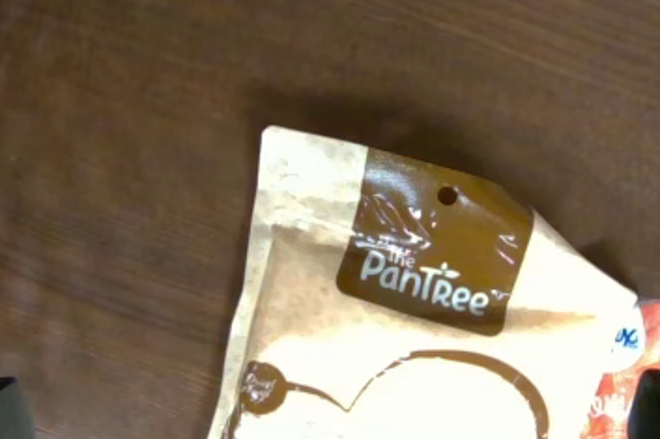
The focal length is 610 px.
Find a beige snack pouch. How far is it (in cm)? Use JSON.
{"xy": [427, 320], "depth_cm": 24.6}
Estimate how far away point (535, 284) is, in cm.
24.0
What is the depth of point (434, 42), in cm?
27.4
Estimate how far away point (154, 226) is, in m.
0.274
